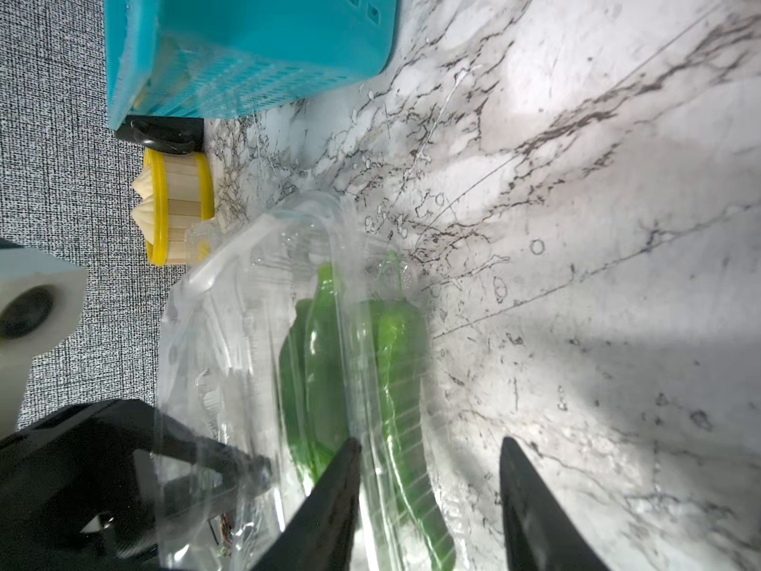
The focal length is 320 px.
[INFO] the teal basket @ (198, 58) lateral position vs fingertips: 10.0 centimetres left
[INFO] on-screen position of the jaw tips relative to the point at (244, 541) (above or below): above
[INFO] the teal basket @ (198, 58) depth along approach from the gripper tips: 9.8 centimetres
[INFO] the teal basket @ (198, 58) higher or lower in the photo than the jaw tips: higher
